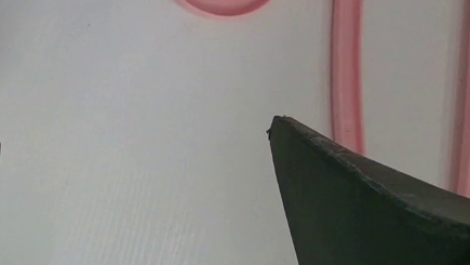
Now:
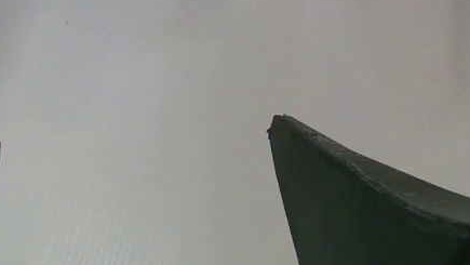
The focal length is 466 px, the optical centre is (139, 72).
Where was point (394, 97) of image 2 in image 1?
[413, 92]
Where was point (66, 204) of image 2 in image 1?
[76, 200]
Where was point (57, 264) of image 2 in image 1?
[68, 256]
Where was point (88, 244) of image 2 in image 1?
[97, 238]
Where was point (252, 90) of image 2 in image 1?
[262, 87]
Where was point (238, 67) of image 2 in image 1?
[248, 64]
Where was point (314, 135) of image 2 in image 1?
on the gripper
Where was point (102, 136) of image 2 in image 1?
[110, 134]
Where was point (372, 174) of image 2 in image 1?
on the gripper
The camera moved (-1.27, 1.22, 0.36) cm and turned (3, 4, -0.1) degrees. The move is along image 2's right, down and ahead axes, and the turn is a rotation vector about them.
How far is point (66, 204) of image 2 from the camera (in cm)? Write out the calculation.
In image 1: (76, 200)
Lens distortion: small
Corrected for the turn = (76, 200) rotated by (-3, -4, 0.1) degrees = (41, 228)
Disparity in x = 41 − 66 = -25 px
Pixels from centre = 41 − 139 = -98 px
Depth = (focal length × move right − pixels from centre × move ahead) / disparity = (466 × (-1.27) − (-98) × 0.36) / (-25) = (-591.82 − (-35.28)) / (-25) = -556.54 / (-25) = 22.3 cm
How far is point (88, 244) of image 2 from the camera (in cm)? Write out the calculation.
In image 1: (97, 238)
Lens distortion: small
Corrected for the turn = (97, 238) rotated by (-3, -4, 0.1) degrees = (62, 268)
Disparity in x = 62 − 88 = -26 px
Pixels from centre = 62 − 139 = -77 px
Depth = (focal length × move right − pixels from centre × move ahead) / disparity = (466 × (-1.27) − (-77) × 0.36) / (-26) = (-591.82 − (-27.72)) / (-26) = -564.1 / (-26) = 21.7 cm
